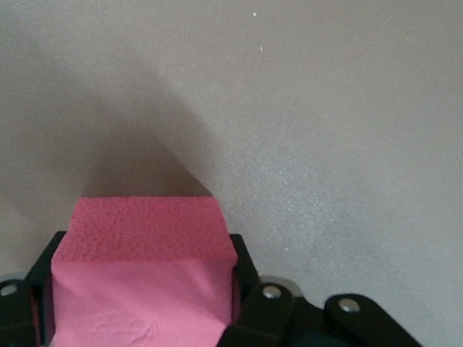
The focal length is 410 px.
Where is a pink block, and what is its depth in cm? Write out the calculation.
Pixel: (143, 264)
Endpoints: (54, 278), (231, 278)
Size in pixels = 231 - 54 = 177 px
Physical size ≈ 5.5 cm
Depth = focal length · physical size / size in pixels = 410 · 5.5 / 177 = 12.7 cm
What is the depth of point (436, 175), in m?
0.191
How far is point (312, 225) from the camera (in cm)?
19.0
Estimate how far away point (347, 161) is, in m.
0.187
